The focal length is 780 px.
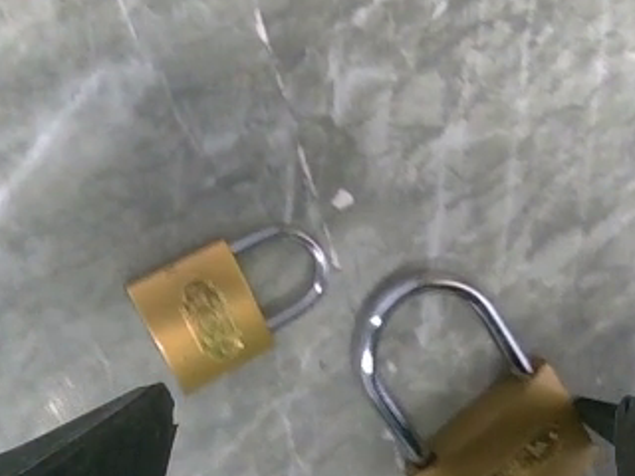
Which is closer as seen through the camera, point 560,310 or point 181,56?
point 181,56

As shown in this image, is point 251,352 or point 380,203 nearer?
point 251,352

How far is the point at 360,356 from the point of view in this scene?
0.263 metres

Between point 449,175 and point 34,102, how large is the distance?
0.421ft

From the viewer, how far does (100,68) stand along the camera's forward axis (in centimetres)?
22.3

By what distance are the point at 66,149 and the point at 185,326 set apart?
0.188ft

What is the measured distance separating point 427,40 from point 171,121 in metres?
0.087

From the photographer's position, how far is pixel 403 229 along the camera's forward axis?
0.262 metres

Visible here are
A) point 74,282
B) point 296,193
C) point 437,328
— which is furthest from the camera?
point 437,328

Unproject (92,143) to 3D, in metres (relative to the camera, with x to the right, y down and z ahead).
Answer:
(-0.060, -0.025, 0.225)

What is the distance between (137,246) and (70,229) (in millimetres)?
18

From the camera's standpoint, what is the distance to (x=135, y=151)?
0.229 meters

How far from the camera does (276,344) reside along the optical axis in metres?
0.251

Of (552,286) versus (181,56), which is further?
(552,286)

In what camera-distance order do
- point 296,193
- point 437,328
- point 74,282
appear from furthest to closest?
point 437,328 > point 296,193 > point 74,282

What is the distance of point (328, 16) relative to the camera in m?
0.244

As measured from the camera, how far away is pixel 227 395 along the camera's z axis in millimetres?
247

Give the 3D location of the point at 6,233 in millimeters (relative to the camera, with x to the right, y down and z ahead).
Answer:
(-82, -1, 220)

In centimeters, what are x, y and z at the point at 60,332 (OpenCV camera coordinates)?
(-7.1, 2.7, 22.7)

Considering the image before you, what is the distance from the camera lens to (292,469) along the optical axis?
0.848ft

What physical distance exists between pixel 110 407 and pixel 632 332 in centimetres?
24.0

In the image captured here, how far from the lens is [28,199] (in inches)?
8.68

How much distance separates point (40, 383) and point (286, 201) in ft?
0.290
